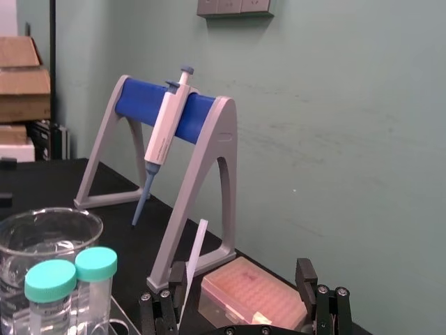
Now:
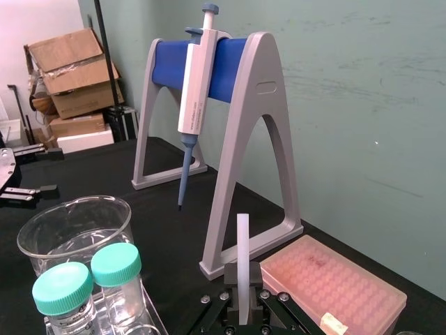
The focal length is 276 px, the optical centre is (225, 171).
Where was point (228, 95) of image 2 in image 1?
[193, 138]
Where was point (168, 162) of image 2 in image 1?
[111, 186]
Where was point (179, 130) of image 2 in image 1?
[145, 158]
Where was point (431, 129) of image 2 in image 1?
[332, 184]
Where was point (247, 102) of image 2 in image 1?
[209, 145]
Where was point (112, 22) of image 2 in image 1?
[57, 38]
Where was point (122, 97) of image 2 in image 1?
[51, 113]
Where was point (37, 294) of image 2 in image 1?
[31, 282]
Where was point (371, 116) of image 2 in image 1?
[291, 169]
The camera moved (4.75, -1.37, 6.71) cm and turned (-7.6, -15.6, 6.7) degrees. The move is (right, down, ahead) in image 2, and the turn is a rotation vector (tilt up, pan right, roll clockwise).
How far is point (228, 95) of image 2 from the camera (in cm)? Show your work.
In image 1: (193, 138)
Lens distortion: small
With the camera's turn undone = (193, 138) rotated by (7.6, 15.6, -6.7) degrees = (263, 99)
Parallax in x = 263 - 228 = 35 px
Pixels from centre = 263 - 225 = 38 px
Depth = (focal length * move right - pixels from centre * move ahead) / parallax = (276 * 4.75 - 38 * 6.71) / 35 = (1311 - 254.98) / 35 = 1056.02 / 35 = 30.2 cm
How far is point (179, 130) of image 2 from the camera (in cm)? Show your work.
In image 1: (145, 158)
Lens distortion: small
With the camera's turn undone = (145, 158) rotated by (7.6, 15.6, -6.7) degrees = (219, 127)
Parallax in x = 219 - 179 = 40 px
Pixels from centre = 219 - 225 = -6 px
Depth = (focal length * move right - pixels from centre * move ahead) / parallax = (276 * 4.75 - (-6) * 6.71) / 40 = (1311 - (-40.26)) / 40 = 1351.26 / 40 = 33.8 cm
